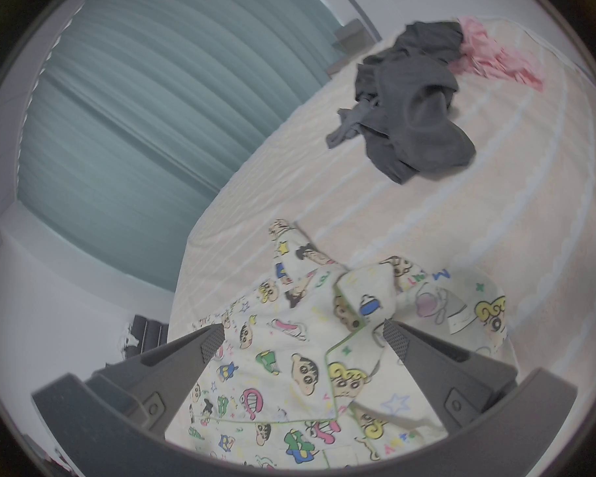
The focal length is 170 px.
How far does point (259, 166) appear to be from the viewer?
0.73 meters

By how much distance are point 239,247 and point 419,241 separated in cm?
42.7

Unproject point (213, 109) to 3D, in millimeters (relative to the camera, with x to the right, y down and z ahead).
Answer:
(-600, -912, 952)

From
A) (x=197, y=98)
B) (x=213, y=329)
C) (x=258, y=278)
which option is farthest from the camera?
(x=197, y=98)

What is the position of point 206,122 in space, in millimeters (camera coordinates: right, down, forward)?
(-660, -841, 990)

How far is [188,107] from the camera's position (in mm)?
876

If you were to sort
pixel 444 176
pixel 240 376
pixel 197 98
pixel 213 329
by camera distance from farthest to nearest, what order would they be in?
pixel 197 98, pixel 240 376, pixel 444 176, pixel 213 329

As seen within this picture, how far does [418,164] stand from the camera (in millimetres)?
173

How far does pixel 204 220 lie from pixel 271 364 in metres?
0.99

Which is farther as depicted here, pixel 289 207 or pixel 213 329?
pixel 289 207

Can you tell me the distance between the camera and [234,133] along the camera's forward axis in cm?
110.7

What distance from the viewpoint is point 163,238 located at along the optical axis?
4.801 ft

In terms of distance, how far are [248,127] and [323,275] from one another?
1.33 meters

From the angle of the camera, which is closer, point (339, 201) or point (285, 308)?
point (285, 308)

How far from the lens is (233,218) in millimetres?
617

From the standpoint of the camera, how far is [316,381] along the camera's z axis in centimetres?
15.8

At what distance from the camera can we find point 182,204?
1325 mm

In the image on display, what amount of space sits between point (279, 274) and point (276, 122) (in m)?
1.29

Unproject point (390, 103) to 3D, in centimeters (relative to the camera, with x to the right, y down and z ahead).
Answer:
(12.3, -18.2, 17.3)

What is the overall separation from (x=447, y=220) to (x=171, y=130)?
60.93 inches

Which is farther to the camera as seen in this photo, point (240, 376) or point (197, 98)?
point (197, 98)

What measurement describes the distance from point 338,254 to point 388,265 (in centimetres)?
9.3

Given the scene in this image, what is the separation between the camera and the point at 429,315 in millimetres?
124
